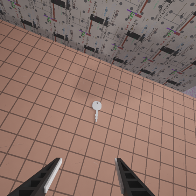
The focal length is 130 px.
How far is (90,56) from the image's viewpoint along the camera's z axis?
43.6 centimetres

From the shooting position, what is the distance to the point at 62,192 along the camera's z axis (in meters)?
0.276

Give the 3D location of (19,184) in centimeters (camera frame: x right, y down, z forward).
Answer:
(-16.0, 17.5, 26.3)

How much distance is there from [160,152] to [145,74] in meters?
0.659

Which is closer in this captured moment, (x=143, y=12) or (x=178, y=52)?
(x=143, y=12)

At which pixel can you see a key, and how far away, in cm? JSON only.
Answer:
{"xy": [96, 108], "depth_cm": 36.5}

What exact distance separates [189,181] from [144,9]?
2.142 feet

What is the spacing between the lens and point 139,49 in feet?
2.483

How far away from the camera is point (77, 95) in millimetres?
370

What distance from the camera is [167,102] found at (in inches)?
17.37

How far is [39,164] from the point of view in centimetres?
28.5

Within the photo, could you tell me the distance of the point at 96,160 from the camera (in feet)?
1.037

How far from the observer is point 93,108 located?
36.3 cm

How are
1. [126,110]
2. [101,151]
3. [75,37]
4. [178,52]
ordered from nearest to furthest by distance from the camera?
[101,151] → [126,110] → [178,52] → [75,37]

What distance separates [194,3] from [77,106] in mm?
602

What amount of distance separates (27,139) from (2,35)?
1.034 ft

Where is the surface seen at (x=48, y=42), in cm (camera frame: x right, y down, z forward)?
(-15.9, -17.7, 41.5)

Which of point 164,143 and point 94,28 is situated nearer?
point 164,143
